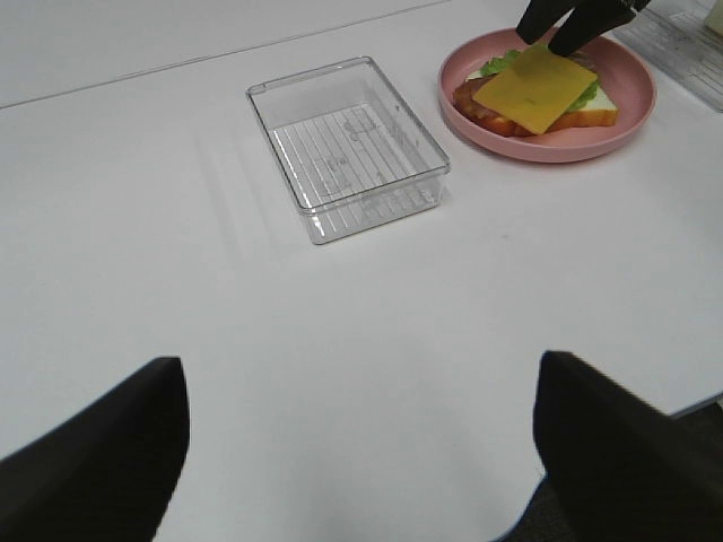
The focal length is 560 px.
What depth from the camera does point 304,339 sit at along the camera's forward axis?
0.42 meters

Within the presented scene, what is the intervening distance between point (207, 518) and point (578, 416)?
301 mm

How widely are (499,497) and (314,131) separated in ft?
1.26

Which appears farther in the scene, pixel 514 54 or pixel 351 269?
pixel 514 54

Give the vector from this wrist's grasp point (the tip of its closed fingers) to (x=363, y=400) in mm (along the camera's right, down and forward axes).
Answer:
(3, 73, 260)

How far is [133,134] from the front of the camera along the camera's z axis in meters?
0.59

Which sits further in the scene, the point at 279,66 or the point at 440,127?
the point at 279,66

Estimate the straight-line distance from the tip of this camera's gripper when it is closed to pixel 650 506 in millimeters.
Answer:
59

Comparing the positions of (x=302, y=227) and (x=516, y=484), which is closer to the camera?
(x=516, y=484)

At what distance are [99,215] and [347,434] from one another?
12.33 inches

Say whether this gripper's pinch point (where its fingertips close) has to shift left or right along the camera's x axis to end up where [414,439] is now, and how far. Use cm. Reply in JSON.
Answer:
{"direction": "right", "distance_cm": 3.5}

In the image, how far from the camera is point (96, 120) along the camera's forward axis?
0.61 meters

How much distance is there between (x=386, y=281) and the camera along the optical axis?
0.45 meters

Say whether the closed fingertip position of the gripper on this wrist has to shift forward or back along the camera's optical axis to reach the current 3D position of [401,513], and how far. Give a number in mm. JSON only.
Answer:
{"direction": "forward", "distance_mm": 212}

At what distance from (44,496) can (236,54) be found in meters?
0.68

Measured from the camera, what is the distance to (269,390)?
390mm

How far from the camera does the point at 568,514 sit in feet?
0.35

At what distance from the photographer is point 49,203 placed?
0.53m

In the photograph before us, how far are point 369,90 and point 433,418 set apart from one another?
0.35 metres

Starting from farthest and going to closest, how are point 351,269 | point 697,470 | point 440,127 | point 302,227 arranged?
point 440,127 → point 302,227 → point 351,269 → point 697,470

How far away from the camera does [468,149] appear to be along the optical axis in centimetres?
54.7

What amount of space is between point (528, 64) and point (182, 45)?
423 millimetres

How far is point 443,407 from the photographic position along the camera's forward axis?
0.38 meters

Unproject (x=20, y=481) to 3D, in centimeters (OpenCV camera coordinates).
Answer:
(-4.4, 3.0, 7.2)

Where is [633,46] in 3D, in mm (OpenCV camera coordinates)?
(310, -226, 637)

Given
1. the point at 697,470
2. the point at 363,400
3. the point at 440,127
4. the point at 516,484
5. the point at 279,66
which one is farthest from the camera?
the point at 279,66

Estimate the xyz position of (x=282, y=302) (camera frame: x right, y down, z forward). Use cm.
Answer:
(-6.0, 4.4, 43.9)
